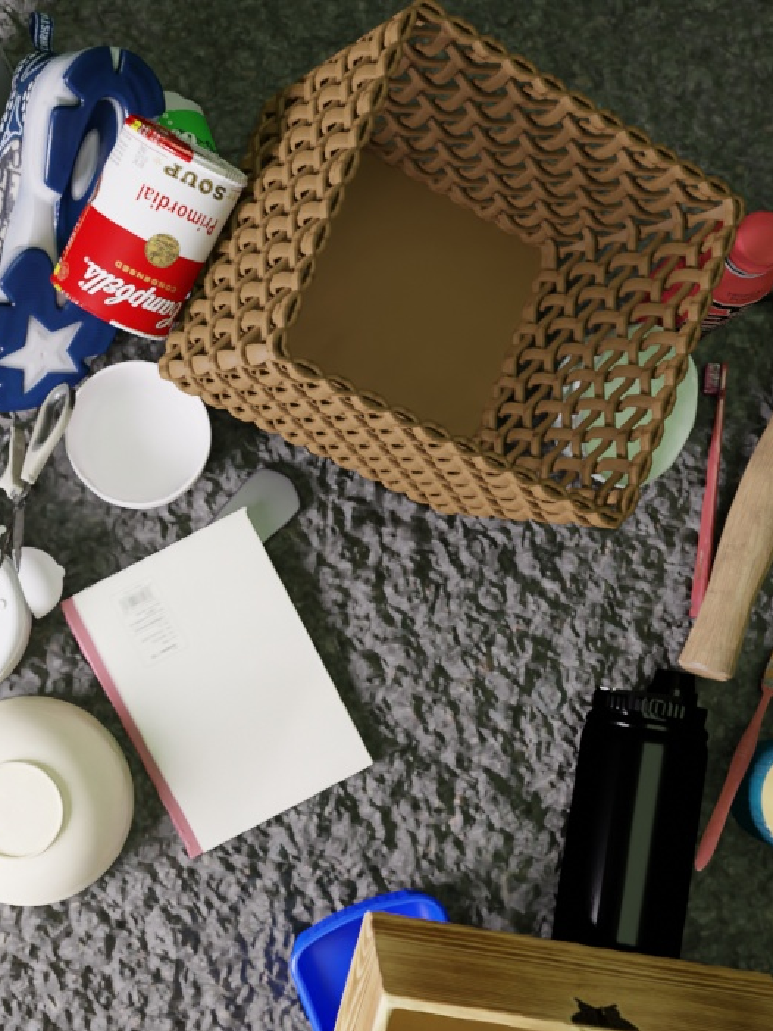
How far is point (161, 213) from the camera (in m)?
0.830
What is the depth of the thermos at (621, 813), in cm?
93.7
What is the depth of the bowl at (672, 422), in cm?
96.4
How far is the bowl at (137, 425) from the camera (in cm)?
97.5
